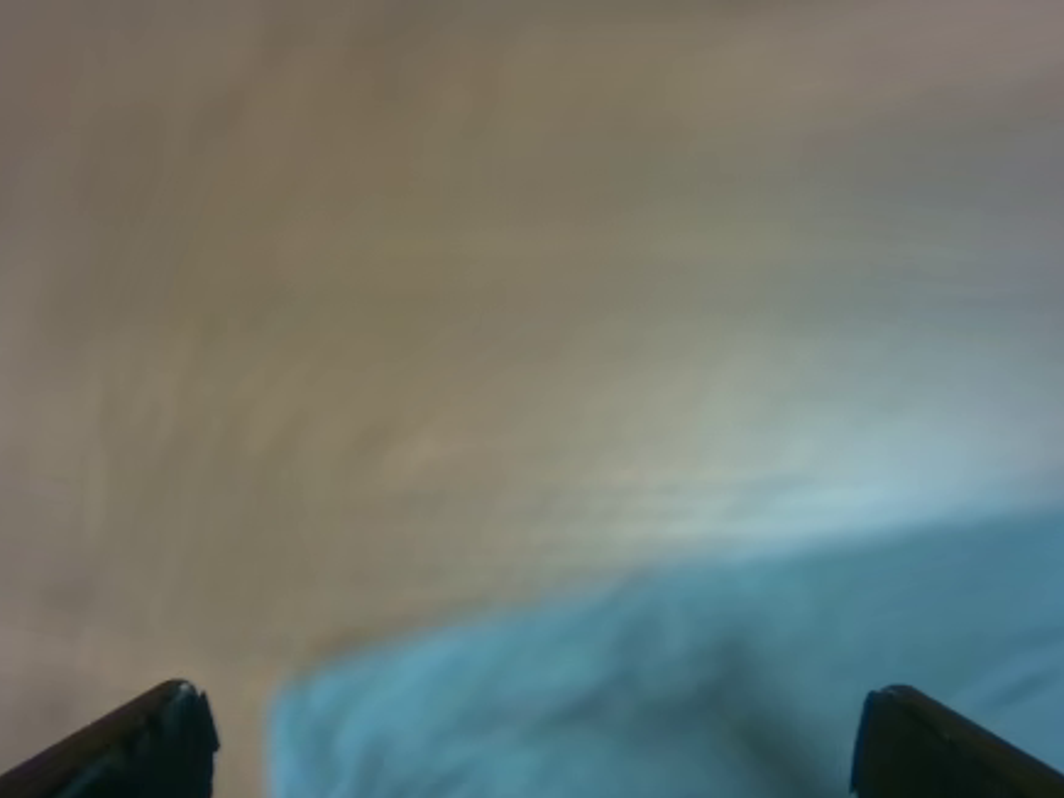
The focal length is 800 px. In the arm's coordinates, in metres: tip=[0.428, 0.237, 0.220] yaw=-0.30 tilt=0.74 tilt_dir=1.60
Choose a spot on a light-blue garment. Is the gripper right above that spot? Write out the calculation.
Light-blue garment: pixel (602, 735)
Where the gripper would land: (704, 679)
Gap right in the image ≈ -0.040 m
Gap up in the image ≈ -0.022 m
Image right, in the arm's axes = (cos(yaw), sin(yaw)) = (cos(-0.30), sin(-0.30)) = (0.955, -0.296)
Image up, in the arm's axes = (-sin(yaw), cos(yaw)) = (0.296, 0.955)
Move = gap right × image right + gap up × image up = -0.040 × (0.955, -0.296) + (-0.022) × (0.296, 0.955) = (-0.045, -0.009) m
Target = tip + move = (0.428, 0.237) + (-0.045, -0.009) = (0.383, 0.228) m
Length of the move = √((-0.045)² + (-0.009)²) = 0.046 m
Lined up (within 0.02 m)? 0.046 ≥ 0.02, so no
